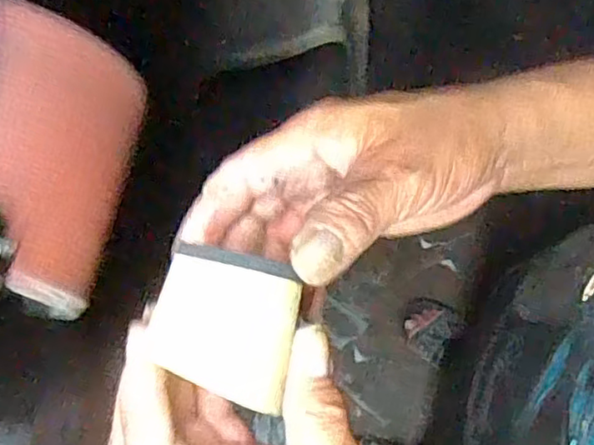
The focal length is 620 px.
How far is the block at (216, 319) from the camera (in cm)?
23.4
